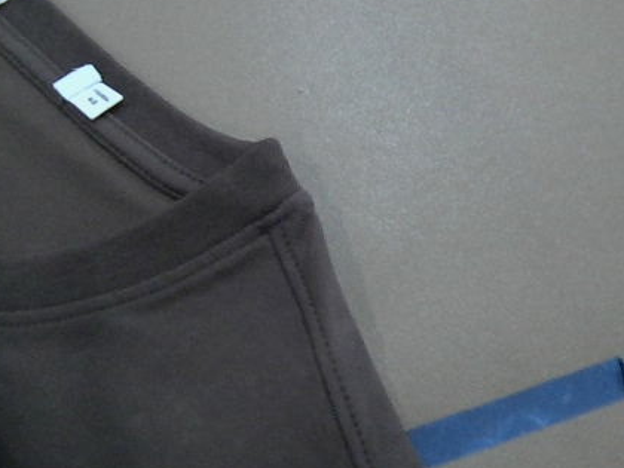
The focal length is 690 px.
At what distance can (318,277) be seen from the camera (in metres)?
0.183

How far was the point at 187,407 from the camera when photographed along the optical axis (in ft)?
0.582

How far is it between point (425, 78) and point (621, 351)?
0.314ft

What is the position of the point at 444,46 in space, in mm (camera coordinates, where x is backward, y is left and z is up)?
(-215, -41, 58)

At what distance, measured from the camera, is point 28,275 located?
0.187 metres

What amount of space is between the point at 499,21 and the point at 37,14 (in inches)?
5.84

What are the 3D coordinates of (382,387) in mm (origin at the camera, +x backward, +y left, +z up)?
(-171, -18, -38)

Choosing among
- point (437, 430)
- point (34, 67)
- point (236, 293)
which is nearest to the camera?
point (437, 430)

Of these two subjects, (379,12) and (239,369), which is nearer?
(239,369)

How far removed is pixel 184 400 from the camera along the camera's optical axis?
0.584 feet

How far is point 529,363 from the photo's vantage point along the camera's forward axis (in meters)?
0.172

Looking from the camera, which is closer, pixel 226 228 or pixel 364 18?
pixel 226 228

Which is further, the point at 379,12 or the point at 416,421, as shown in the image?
the point at 379,12

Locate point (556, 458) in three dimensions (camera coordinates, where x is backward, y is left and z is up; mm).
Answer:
(-162, -58, -53)

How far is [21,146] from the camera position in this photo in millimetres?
208

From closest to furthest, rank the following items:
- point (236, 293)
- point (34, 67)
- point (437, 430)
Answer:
point (437, 430) < point (236, 293) < point (34, 67)

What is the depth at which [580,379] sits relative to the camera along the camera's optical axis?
170mm

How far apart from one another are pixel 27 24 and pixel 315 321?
5.42 inches

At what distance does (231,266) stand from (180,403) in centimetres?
3.9

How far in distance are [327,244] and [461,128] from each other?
0.176 ft

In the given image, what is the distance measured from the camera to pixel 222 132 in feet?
0.668

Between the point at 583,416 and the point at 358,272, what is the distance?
65 millimetres

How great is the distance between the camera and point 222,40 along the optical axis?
219 mm
